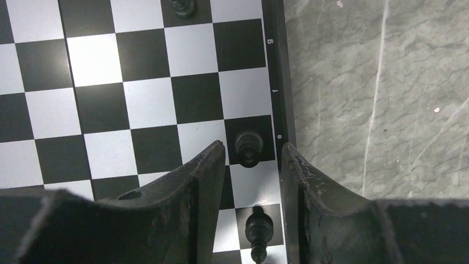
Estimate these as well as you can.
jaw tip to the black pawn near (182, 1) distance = 101 mm
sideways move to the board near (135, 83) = left 79 mm
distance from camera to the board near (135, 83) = 176 mm
